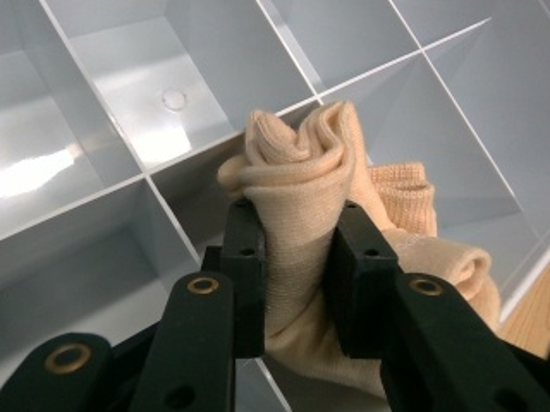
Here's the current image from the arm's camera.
d(the beige rolled sock at (305, 181), the spot at (482, 119)): 16cm
relative depth the spot at (52, 194) wrt the beige rolled sock at (305, 181): 4cm
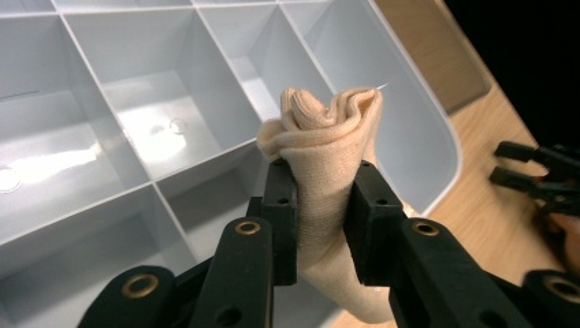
d(the spot at (116, 32), the spot at (96, 208)): 9cm
relative depth the spot at (41, 295) wrt the rolled beige cloth at (328, 178): 4cm
